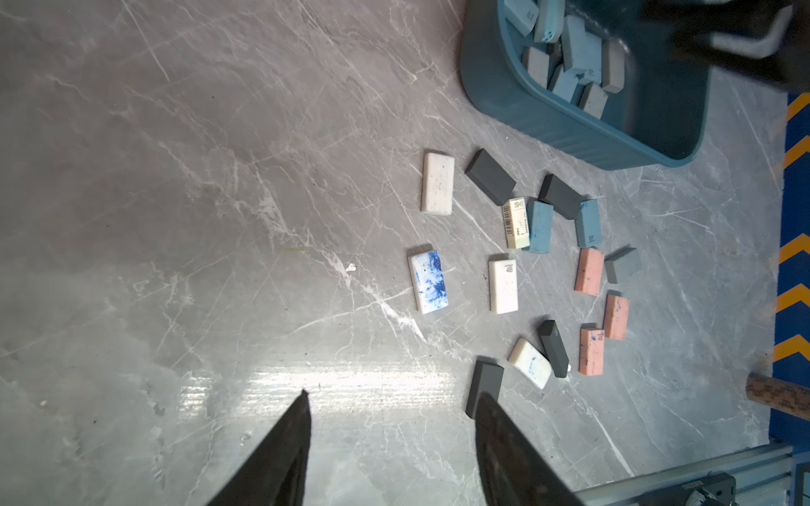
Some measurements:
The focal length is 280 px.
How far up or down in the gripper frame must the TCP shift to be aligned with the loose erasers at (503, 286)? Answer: 2.1 in down
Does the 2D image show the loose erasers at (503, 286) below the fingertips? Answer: no
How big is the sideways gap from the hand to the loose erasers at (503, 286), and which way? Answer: 3.8 in to the right
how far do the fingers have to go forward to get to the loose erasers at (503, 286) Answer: about 5.8 in
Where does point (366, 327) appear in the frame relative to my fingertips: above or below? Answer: above
